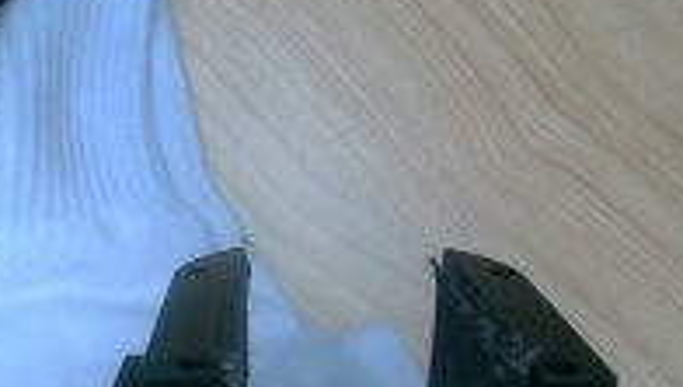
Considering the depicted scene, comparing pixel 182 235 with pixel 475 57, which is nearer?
pixel 182 235

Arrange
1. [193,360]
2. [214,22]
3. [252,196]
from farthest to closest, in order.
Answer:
[214,22]
[252,196]
[193,360]

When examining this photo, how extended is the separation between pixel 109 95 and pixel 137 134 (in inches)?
0.54

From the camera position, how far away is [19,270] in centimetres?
17.0

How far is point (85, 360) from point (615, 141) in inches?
5.90

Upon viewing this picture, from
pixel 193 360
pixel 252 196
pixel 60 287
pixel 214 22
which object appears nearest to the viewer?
pixel 193 360

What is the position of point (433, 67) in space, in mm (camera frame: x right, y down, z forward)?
(25, -34, 218)

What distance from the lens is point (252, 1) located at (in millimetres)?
219

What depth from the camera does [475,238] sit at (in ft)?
0.644

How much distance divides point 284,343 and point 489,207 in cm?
6.6

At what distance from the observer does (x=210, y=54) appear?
8.23 inches

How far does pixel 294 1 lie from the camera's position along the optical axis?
8.70 inches

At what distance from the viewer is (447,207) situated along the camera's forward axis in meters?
0.199

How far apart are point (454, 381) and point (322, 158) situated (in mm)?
114

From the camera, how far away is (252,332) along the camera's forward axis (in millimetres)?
173

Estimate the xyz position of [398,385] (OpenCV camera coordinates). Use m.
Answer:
(0.013, 0.045, 0.175)

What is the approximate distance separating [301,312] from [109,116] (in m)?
0.070

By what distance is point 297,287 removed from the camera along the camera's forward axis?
18.3cm

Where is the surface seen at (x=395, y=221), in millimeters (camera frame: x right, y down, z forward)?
(13, 7, 195)

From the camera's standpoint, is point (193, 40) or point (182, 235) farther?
point (193, 40)

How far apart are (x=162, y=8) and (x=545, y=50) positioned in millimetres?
108

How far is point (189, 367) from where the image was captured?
2.93 inches
